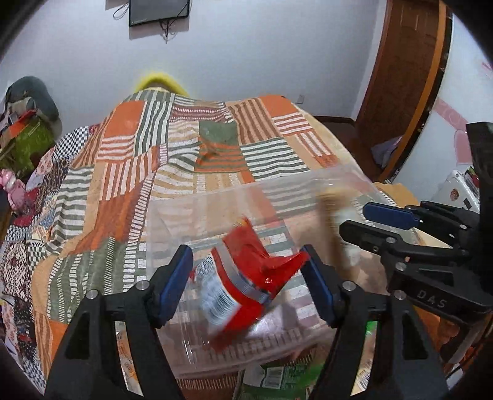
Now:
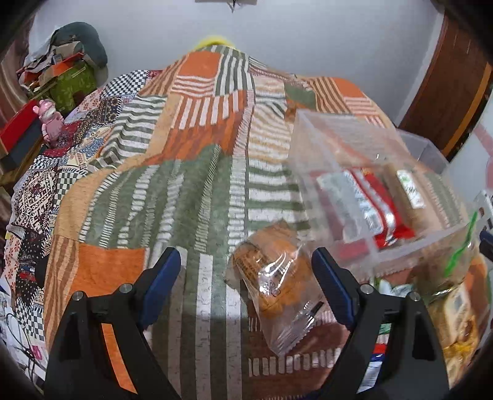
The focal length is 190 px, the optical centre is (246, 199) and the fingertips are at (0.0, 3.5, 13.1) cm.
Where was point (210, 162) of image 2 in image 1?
[107, 256]
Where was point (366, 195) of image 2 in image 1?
[222, 279]
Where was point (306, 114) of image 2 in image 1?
[159, 210]
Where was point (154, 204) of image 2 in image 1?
[79, 293]
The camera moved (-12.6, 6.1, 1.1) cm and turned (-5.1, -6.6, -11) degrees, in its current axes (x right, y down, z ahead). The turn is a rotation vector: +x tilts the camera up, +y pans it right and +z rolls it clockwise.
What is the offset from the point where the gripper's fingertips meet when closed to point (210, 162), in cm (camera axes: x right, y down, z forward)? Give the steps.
Same point in image 1: (107, 256)
Lens distortion: too large to triangulate
Depth by eye ≈ 19.7 cm
Right of the camera ≈ -3.8 cm
Down from the camera ≈ -4.0 cm
From the fingertips = (right, down, depth) - fingertips = (-3.8, -4.0, 19.7) - (0.0, 3.5, 13.1) = (-3.8, -7.5, 6.6) cm
Is that point where the fingertips would close? no
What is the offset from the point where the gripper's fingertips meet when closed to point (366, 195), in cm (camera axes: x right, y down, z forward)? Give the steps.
Same point in image 1: (222, 279)
Lens distortion: too large to triangulate
Depth by eye ≈ 15.8 cm
Right of the camera ≈ 11.6 cm
Down from the camera ≈ -0.4 cm
From the fingertips = (right, down, depth) - fingertips = (11.6, -0.4, 15.8) - (0.0, 3.5, 13.1) = (11.6, -3.9, 2.7) cm
Is that point where the fingertips would close? no
